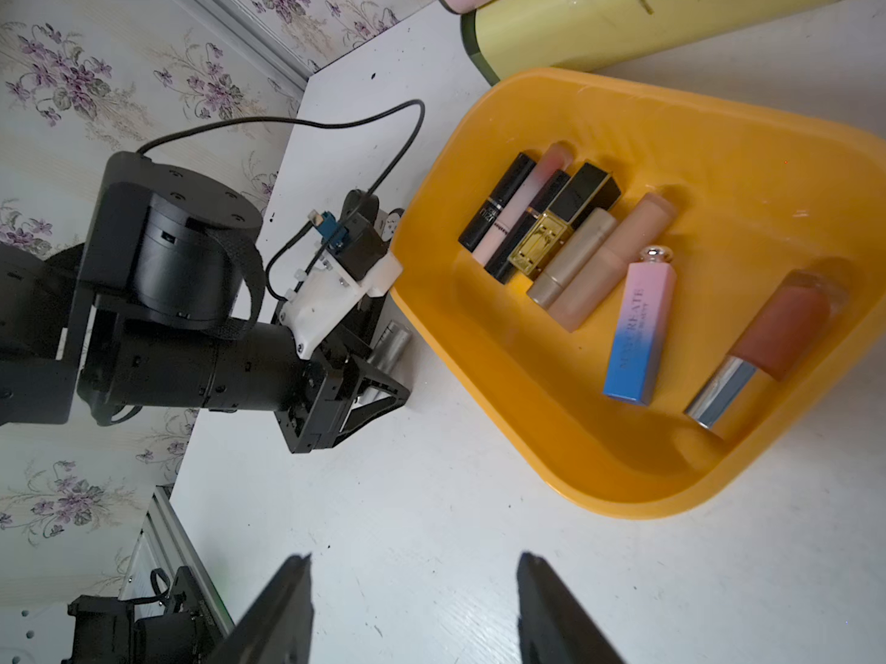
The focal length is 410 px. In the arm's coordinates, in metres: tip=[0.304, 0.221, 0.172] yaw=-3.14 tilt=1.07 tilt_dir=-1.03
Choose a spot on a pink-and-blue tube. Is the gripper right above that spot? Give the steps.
Pink-and-blue tube: at (639, 331)
Going straight down, the gripper lands at: (632, 551)
Gap right in the image ≈ 0.029 m
Gap up in the image ≈ 0.099 m
Image right, in the arm's axes = (cos(yaw), sin(yaw)) = (cos(-3.14), sin(-3.14)) = (-1.000, -0.002)
Image up, in the arm's axes = (-sin(yaw), cos(yaw)) = (0.002, -1.000)
Move = gap right × image right + gap up × image up = 0.029 × (-1.000, -0.002) + 0.099 × (0.002, -1.000) = (-0.029, -0.099) m
Target = tip + move = (0.304, 0.221) + (-0.029, -0.099) = (0.275, 0.122) m
Distance to move = √((-0.029)² + (-0.099)²) = 0.103 m
Lined up (within 0.02 m)? 0.103 ≥ 0.02, so no
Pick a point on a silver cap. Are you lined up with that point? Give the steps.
Silver cap: at (722, 392)
Going straight down, the gripper lands at: (632, 551)
Gap right in the image ≈ 0.056 m
Gap up in the image ≈ 0.063 m
Image right, in the arm's axes = (cos(yaw), sin(yaw)) = (cos(-3.14), sin(-3.14)) = (-1.000, -0.002)
Image up, in the arm's axes = (-sin(yaw), cos(yaw)) = (0.002, -1.000)
Move = gap right × image right + gap up × image up = 0.056 × (-1.000, -0.002) + 0.063 × (0.002, -1.000) = (-0.056, -0.063) m
Target = tip + move = (0.304, 0.221) + (-0.056, -0.063) = (0.248, 0.158) m
Distance to move = √((-0.056)² + (-0.063)²) = 0.084 m
Lined up (within 0.02 m)? 0.084 ≥ 0.02, so no
